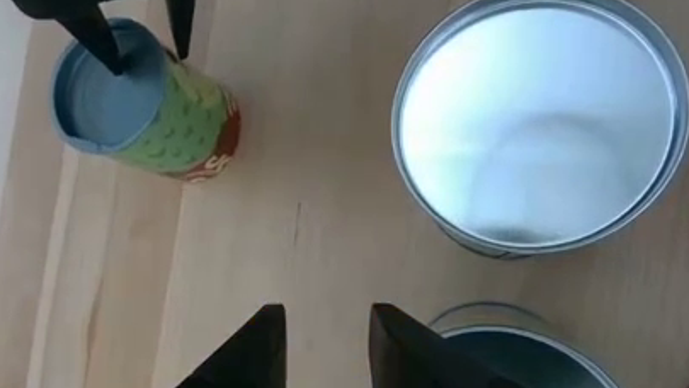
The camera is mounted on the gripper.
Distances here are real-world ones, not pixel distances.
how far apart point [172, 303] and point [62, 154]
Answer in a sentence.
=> I'd say 12.9 cm.
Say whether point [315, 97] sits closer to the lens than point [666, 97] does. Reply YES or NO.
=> NO.
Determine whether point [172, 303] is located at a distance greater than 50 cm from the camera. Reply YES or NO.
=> NO.
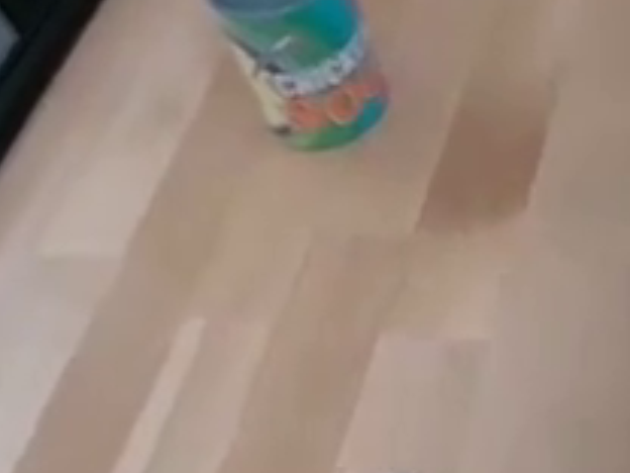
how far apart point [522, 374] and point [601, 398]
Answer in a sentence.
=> I'd say 3.4 cm.
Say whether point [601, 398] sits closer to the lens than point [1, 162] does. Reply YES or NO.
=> YES.
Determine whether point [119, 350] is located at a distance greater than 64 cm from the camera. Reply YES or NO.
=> NO.
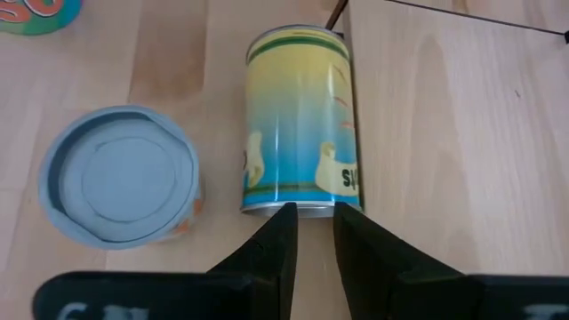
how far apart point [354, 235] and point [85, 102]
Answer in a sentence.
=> I'd say 19.5 cm.
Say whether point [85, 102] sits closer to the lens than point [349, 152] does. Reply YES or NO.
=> NO.
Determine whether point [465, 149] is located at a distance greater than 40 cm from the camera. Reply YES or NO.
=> NO.
